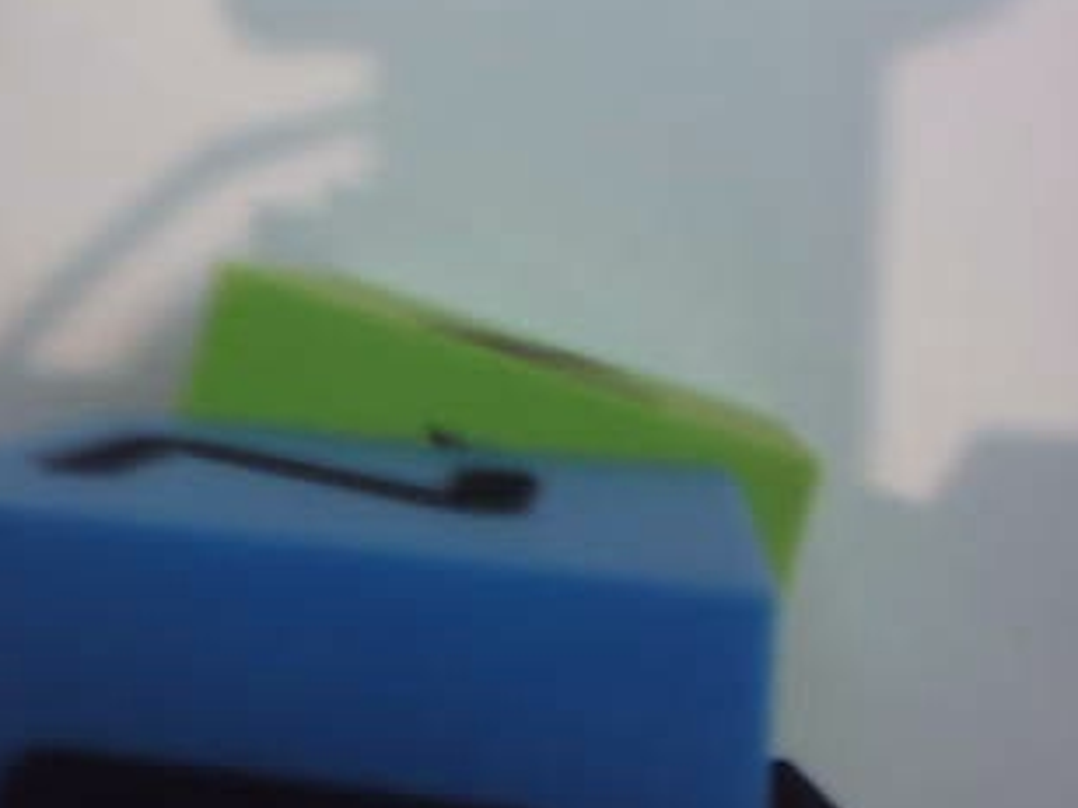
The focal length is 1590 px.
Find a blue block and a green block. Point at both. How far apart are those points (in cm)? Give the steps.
Blue block: at (274, 771), depth ~ 8.2 cm
Green block: at (516, 397), depth ~ 13.2 cm
Gap in the image plane ~ 2.3 cm
Depth gap = 13.2 - 8.2 = 5.0 cm
Straight-line distance = sqrt(gap in the image plane**2 + depth gap**2) = sqrt(2.3**2 + 5.0**2) = 5.5 cm
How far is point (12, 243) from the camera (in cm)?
19.0
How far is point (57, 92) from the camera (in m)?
0.189
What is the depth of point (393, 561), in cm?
8.1
